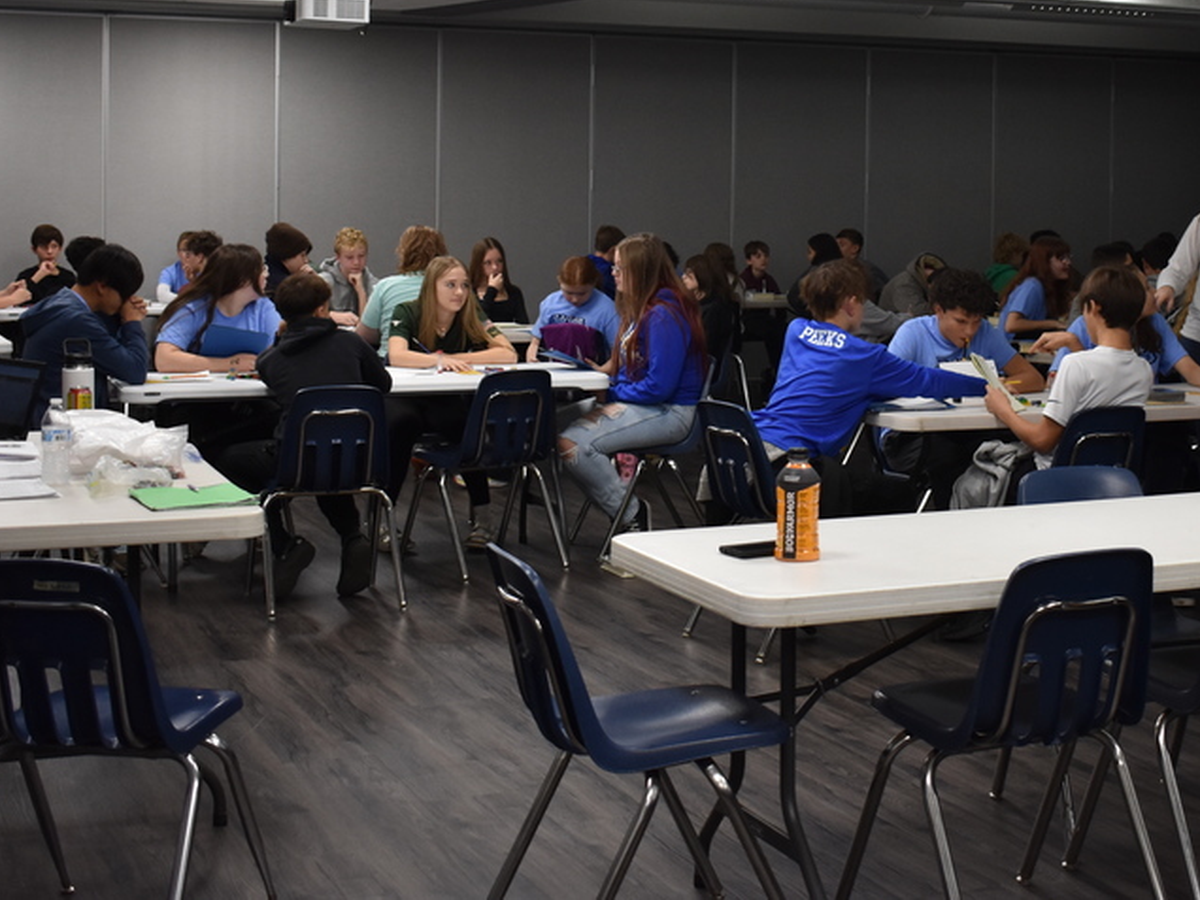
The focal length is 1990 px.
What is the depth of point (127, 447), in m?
5.121
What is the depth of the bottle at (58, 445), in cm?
472.1
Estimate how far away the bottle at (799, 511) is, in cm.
397.0
